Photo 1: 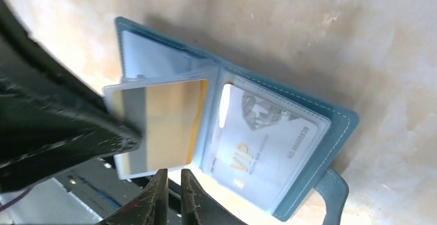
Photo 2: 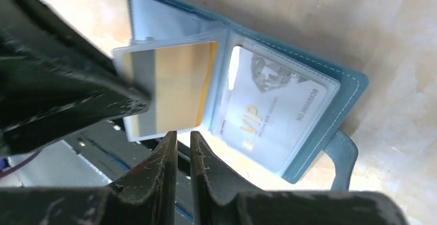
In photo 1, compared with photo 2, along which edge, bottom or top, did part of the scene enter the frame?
top
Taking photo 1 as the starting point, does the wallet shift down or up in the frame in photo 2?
up
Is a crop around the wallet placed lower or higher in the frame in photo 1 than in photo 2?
lower
